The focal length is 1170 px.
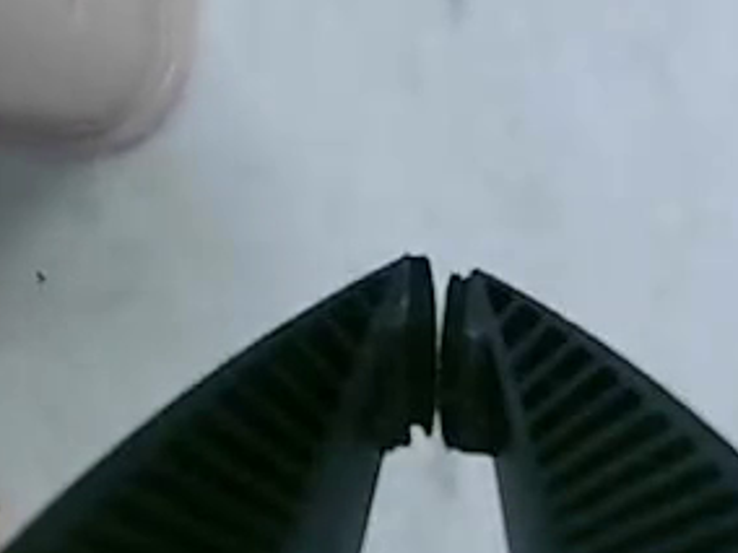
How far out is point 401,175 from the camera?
212mm

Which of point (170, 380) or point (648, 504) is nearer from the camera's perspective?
point (648, 504)

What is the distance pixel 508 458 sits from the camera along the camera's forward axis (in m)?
0.11

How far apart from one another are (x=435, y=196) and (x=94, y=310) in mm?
65

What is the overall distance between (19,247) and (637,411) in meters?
0.14

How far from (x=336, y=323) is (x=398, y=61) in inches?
3.76

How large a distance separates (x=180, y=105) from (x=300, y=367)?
11.1 cm

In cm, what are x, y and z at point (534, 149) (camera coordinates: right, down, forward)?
(3.0, -2.3, 20.9)

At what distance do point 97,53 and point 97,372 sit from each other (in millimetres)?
61

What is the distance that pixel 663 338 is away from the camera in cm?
20.5

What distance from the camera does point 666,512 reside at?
95 millimetres

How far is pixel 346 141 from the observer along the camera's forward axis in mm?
214

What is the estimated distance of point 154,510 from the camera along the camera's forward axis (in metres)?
0.10

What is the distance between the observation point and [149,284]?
0.22 metres

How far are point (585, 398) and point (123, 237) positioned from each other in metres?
0.13

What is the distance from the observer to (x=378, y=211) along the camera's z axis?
0.699ft

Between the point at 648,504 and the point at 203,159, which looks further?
the point at 203,159

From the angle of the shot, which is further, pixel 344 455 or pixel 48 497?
pixel 48 497

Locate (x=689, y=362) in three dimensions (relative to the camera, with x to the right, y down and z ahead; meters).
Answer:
(0.057, 0.015, 0.205)

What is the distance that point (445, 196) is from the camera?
0.693 ft

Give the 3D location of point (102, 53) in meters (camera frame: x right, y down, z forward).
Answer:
(-0.043, -0.036, 0.192)
